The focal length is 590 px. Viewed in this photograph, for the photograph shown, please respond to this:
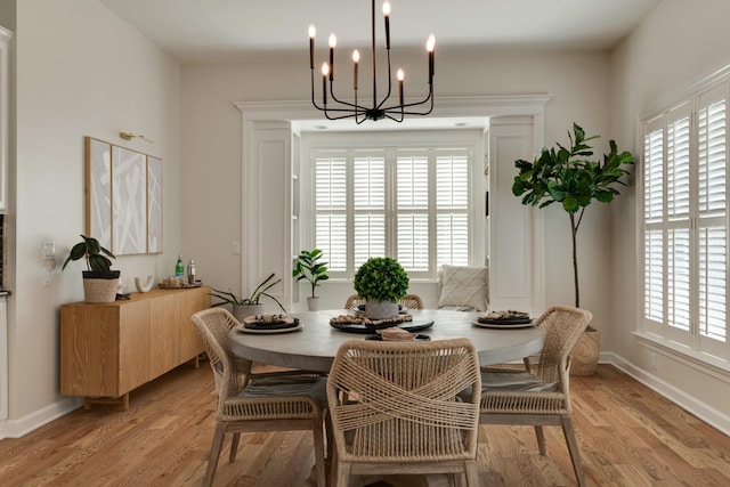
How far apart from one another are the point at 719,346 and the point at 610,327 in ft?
5.94

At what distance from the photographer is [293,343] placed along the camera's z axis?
2.31 metres

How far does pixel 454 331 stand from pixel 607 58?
3.83m

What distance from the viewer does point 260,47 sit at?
205 inches

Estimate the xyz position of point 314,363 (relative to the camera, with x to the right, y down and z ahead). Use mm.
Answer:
(-179, 422, 2074)

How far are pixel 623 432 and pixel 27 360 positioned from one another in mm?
3513

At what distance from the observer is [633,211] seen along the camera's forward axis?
4.84 m

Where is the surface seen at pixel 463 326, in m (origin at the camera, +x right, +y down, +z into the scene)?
(0.47, 0.39, 2.78)

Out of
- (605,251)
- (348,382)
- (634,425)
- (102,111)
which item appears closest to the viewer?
(348,382)

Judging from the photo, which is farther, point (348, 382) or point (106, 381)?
point (106, 381)

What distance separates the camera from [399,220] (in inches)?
244

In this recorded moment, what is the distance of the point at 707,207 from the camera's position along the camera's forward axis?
366cm

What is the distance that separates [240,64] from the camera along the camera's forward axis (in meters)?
5.61

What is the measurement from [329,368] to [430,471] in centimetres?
48

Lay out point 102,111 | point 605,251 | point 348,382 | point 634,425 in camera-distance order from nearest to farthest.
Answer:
point 348,382, point 634,425, point 102,111, point 605,251

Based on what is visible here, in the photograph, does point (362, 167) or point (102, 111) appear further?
point (362, 167)

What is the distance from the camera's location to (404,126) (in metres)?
5.93

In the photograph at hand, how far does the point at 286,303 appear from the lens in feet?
18.3

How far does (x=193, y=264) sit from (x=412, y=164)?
8.01 ft

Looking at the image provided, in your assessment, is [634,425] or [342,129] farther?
[342,129]

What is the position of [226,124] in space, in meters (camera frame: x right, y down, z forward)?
(-1.32, -1.13, 5.62)

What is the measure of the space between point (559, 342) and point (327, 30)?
3.28 meters

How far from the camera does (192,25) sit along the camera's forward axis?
4707mm
